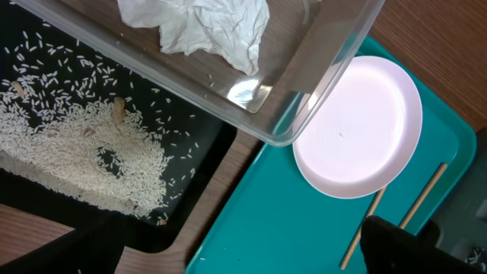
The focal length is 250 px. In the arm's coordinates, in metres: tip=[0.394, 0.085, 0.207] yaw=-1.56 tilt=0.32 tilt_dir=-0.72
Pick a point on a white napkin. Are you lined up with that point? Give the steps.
White napkin: pixel (217, 26)
Spot straight below the gripper: (205, 128)
Gap right in the image ~ 0.014 m
Gap up in the image ~ 0.112 m
Image right, in the arm's axes = (cos(yaw), sin(yaw)) = (cos(-1.56), sin(-1.56)) = (0.011, -1.000)
Image up, in the arm's axes = (-sin(yaw), cos(yaw)) = (1.000, 0.011)
Move = gap right * image right + gap up * image up = 0.014 * (0.011, -1.000) + 0.112 * (1.000, 0.011) = (0.112, -0.013) m
Target = tip + move = (0.394, 0.085) + (0.112, -0.013) = (0.506, 0.072) m
Distance to move = sqrt(0.112**2 + (-0.013)**2) = 0.113 m
Lined up (within 0.02 m)? 0.113 >= 0.02, so no
